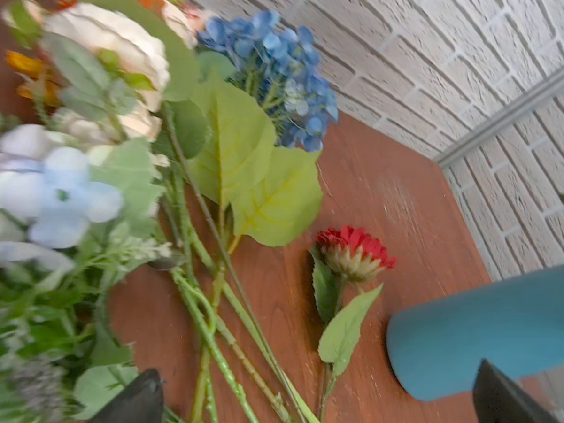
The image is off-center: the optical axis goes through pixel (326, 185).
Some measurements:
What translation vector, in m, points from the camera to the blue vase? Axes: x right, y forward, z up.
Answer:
[0.194, 0.291, -0.105]
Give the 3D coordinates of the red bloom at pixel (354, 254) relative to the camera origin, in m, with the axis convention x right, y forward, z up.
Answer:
[0.037, 0.344, -0.054]
